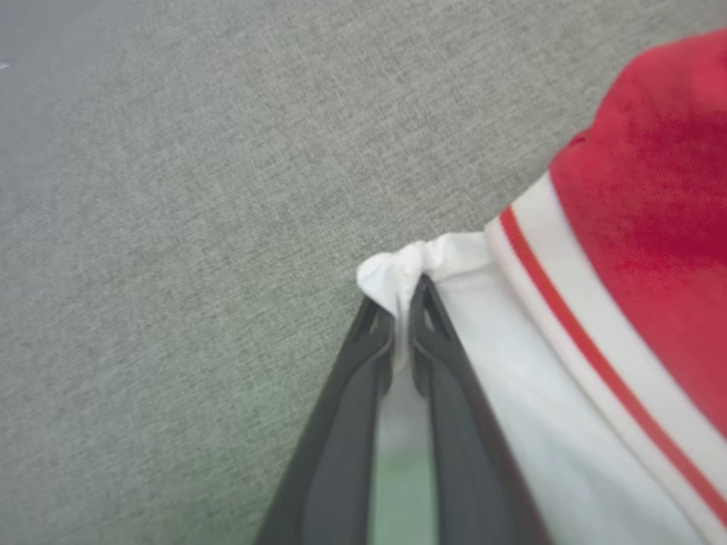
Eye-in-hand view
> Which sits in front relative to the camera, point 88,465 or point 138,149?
The nearer to the camera, of point 88,465 and point 138,149, is point 88,465.
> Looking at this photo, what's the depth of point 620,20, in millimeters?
The z-distance from the camera to point 620,20 is 97 millimeters.
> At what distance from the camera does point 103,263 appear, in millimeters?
The camera depth at point 103,263 is 127 millimeters.
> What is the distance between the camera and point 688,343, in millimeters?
From the viewpoint of this photo, point 688,343 is 74 millimeters away.
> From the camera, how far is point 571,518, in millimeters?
The distance from the camera to point 571,518 is 76 millimeters.
